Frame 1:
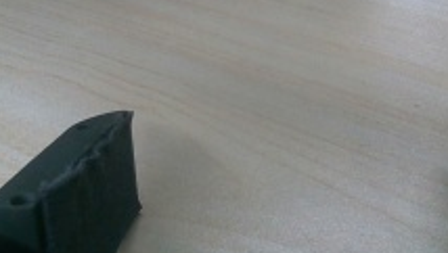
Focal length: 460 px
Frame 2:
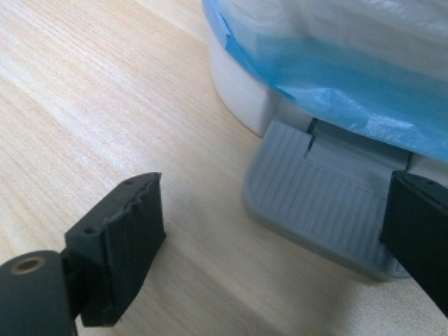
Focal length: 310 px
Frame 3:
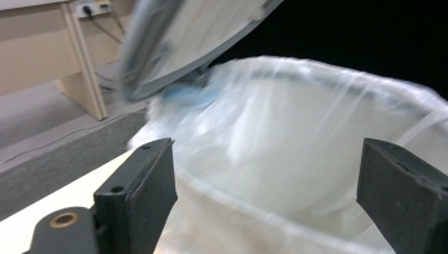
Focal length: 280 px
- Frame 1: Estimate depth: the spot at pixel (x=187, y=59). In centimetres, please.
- 13.2 centimetres
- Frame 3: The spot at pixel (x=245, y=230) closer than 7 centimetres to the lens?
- No
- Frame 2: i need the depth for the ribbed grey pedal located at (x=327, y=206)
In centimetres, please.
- 9.0 centimetres
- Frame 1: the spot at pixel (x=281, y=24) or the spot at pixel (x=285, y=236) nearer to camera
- The spot at pixel (x=285, y=236)
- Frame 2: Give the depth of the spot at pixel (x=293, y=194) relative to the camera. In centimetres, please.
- 9.1 centimetres
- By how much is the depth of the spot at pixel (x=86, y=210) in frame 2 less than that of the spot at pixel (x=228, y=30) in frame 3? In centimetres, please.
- 12.3 centimetres
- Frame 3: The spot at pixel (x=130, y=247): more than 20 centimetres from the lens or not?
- No
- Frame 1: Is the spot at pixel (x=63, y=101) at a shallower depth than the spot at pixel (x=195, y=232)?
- No
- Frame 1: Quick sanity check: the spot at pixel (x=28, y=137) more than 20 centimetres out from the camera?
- No
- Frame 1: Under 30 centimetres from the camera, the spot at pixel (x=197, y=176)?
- Yes
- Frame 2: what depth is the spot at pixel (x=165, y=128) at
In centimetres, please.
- 13.1 centimetres
